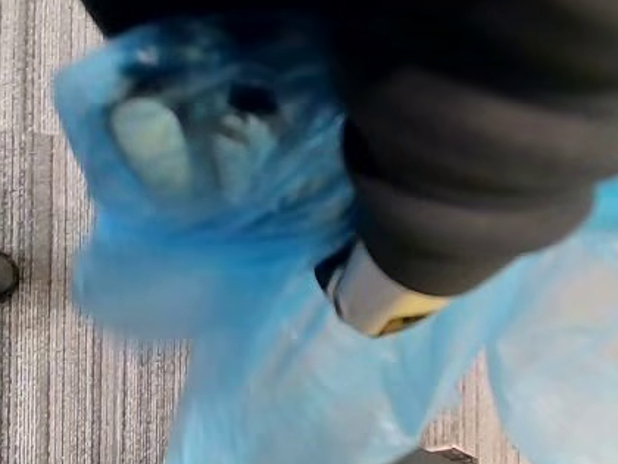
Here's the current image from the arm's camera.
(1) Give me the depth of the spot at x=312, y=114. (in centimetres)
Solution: 9.4 centimetres
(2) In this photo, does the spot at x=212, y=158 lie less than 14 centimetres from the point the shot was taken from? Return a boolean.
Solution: True
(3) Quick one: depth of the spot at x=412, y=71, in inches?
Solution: 2.4 inches
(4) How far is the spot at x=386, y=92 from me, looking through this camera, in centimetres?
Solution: 6.3 centimetres
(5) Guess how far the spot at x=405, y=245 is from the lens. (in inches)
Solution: 3.1 inches
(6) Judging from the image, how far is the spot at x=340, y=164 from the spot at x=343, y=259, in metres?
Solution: 0.024 metres
